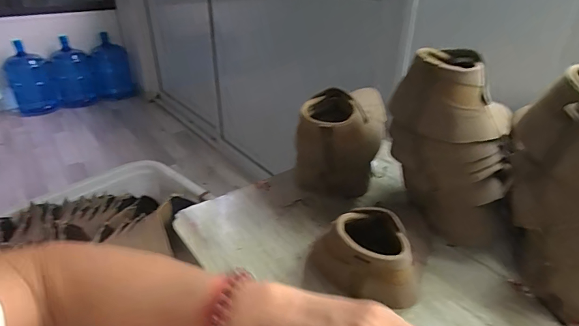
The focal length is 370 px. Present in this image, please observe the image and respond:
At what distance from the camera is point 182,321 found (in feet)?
0.867

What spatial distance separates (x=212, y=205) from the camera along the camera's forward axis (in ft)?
2.392

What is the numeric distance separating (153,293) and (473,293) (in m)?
0.490

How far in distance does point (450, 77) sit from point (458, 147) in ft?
0.367

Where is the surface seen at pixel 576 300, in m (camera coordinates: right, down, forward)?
(0.383, 0.183, 0.488)

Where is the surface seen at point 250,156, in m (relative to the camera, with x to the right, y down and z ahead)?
(-0.225, -0.040, 2.123)

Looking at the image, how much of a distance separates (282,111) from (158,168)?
1.004 metres

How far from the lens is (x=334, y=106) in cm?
72.1

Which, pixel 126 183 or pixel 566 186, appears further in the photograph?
pixel 126 183

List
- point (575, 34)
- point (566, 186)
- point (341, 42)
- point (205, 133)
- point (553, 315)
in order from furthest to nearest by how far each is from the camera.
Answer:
point (205, 133), point (341, 42), point (575, 34), point (553, 315), point (566, 186)

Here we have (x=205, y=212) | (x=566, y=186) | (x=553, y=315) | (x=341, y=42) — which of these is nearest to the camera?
(x=566, y=186)

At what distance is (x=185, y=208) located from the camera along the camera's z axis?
2.357 ft

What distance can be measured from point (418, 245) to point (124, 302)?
50.1 centimetres

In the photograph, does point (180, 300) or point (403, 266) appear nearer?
point (180, 300)

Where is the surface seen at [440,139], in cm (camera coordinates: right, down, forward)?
(23.0, -3.5, 55.7)

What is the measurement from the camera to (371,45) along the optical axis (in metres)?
1.808

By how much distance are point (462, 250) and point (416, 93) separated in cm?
29.1

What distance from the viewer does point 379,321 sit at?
225mm

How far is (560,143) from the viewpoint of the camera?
1.479 ft

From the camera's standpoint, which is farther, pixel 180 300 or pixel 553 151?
pixel 553 151

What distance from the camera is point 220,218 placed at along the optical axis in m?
0.701

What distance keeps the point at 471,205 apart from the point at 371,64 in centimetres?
146.5

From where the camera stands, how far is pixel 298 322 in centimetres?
24.7
